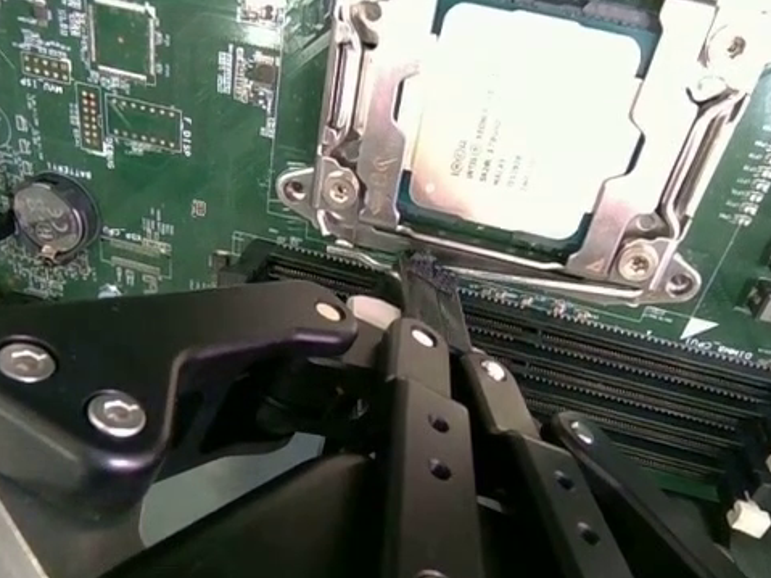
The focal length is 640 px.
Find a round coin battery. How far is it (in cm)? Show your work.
Location: (50, 218)
Opposite edges: (18, 186), (89, 243)
Size in pixels = sqrt((89 - 18)^2 + (243 - 186)^2) = 91 px
Physical size ≈ 2.3 cm
Distance from the camera = focal length * physical size / size in pixels = 640 * 2.3 / 91 = 16.2 cm
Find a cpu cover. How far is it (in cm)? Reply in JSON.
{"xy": [683, 113], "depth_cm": 12.4}
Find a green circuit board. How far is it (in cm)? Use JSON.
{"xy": [211, 123], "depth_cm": 15.3}
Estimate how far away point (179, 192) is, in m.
0.165
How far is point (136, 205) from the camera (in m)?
0.170
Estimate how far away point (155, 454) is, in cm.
7.2
